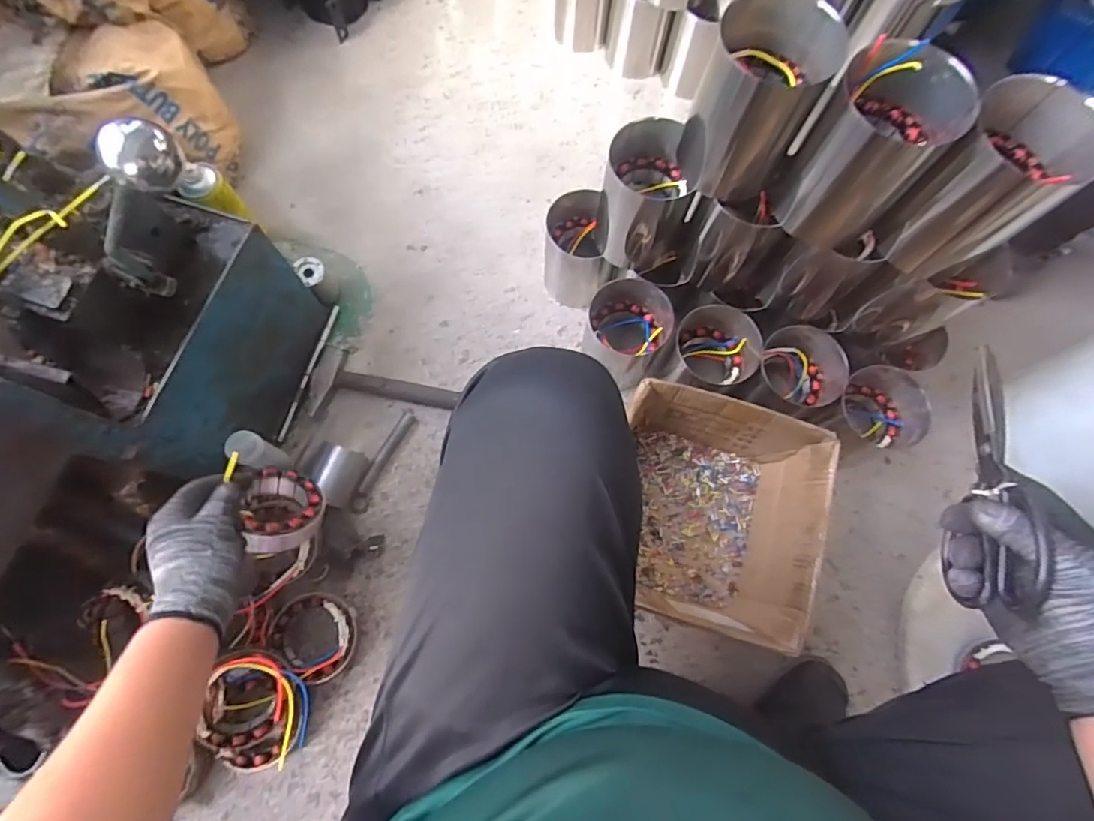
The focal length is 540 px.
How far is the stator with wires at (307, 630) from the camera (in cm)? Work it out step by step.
Endpoints: (313, 591), (313, 686)
Real span ~ 13.2 cm
Apparent span = 686 - 591 = 95 px
Distance from the camera = focal length * real span / apparent span = 540 * 13.2 / 95 = 75.0 cm
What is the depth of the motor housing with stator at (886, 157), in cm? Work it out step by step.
Endpoints: (778, 222), (951, 54)
Real span ~ 25.7 cm
Apparent span = sqrt((951 - 778)**2 + (222 - 54)**2) = 241 px
Distance from the camera = focal length * real span / apparent span = 540 * 25.7 / 241 = 57.6 cm
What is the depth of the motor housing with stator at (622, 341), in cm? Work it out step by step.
Endpoints: (653, 284), (600, 363)
Real span ~ 15.1 cm
Apparent span = sqrt((653 - 600)**2 + (363 - 284)**2) = 95 px
Distance from the camera = focal length * real span / apparent span = 540 * 15.1 / 95 = 85.8 cm
